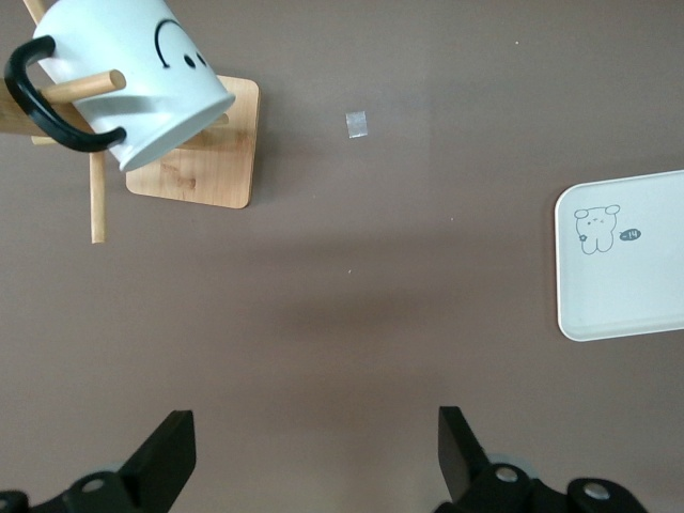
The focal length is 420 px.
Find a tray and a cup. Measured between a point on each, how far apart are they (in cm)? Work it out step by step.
Tray: pixel (618, 227), depth ≈ 54.6 cm
Cup: pixel (174, 96), depth ≈ 24.9 cm
Difference in the image plane ≈ 46.9 cm
Depth difference = 54.6 − 24.9 = 29.7 cm
Distance = √(difference in the image plane² + depth difference²) = √(46.9² + 29.7²) = 55.5 cm
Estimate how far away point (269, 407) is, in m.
0.606
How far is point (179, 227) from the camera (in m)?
0.552
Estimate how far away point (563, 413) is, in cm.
60.3
